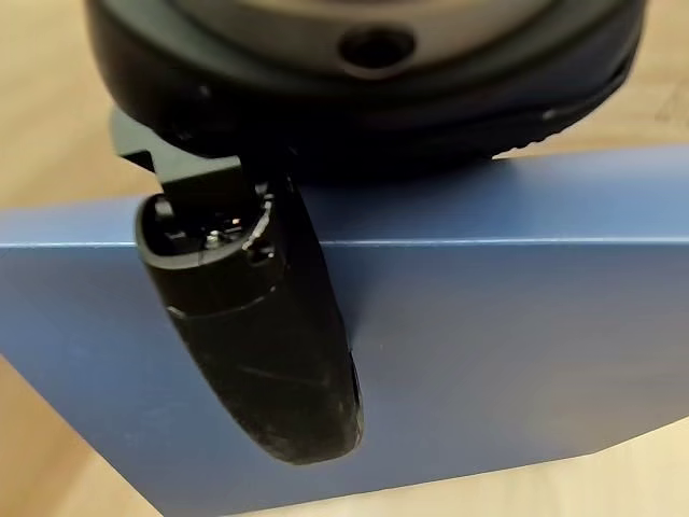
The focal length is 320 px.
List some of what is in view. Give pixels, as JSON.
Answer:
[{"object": "empty folder", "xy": [518, 354]}]

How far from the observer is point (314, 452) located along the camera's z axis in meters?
0.089

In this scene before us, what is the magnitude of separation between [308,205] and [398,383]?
2.94 inches

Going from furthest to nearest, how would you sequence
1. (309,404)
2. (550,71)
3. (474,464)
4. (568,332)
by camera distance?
(474,464), (568,332), (309,404), (550,71)

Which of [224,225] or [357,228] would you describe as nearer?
[224,225]

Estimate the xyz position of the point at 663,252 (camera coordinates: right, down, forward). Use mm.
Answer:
(77, -4, 78)

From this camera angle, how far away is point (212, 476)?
17.8cm

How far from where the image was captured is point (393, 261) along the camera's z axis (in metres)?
0.083

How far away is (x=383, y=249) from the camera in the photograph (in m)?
0.081

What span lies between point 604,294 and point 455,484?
174mm

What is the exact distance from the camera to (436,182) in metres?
0.087

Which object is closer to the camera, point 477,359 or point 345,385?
point 345,385

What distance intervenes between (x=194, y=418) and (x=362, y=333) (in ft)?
0.297

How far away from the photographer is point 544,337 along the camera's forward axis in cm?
10.2

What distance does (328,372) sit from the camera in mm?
73

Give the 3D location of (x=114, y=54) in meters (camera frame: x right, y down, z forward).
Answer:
(-0.031, -0.029, 0.044)

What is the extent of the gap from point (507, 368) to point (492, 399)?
0.071ft

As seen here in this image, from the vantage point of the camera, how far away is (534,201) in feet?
0.271
